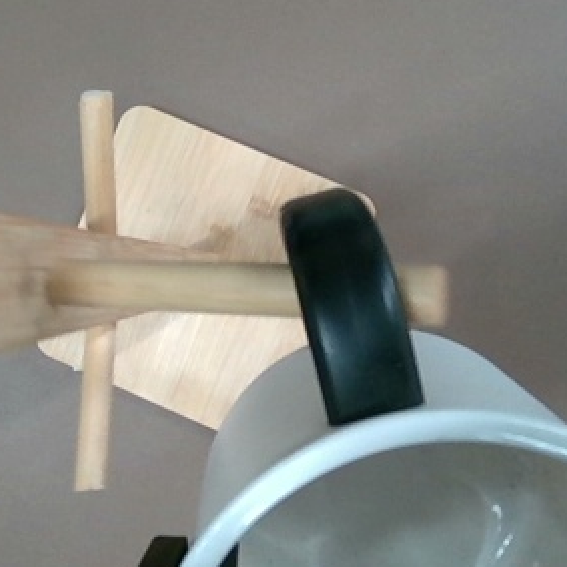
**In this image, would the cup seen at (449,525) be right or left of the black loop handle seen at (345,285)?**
right

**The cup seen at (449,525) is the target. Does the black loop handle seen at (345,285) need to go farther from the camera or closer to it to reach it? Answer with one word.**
farther

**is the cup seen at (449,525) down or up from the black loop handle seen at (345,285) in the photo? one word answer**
down

